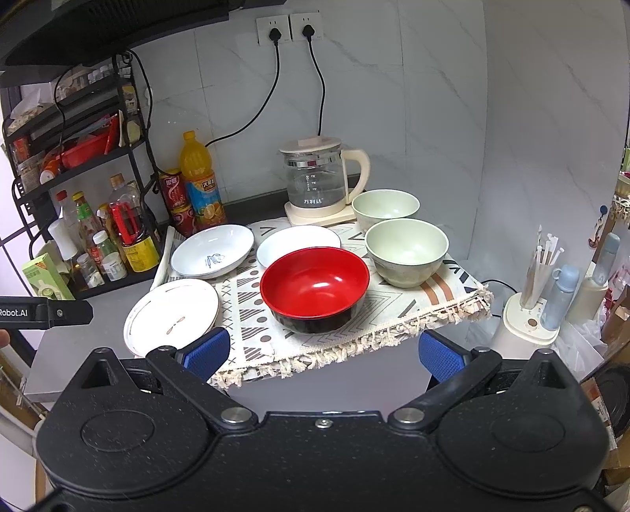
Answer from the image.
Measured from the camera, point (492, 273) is 109.4 cm away.
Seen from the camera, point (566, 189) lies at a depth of 64.8 cm.
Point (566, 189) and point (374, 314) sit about 75.2 cm from each other.
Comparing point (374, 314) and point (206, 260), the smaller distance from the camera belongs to point (374, 314).
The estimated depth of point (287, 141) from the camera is 74.2 cm.
